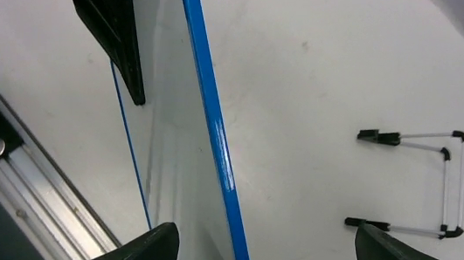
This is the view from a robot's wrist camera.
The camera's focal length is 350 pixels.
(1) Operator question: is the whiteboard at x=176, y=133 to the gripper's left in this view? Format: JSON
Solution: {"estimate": true}
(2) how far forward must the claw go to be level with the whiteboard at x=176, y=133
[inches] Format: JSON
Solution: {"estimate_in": 2.3}
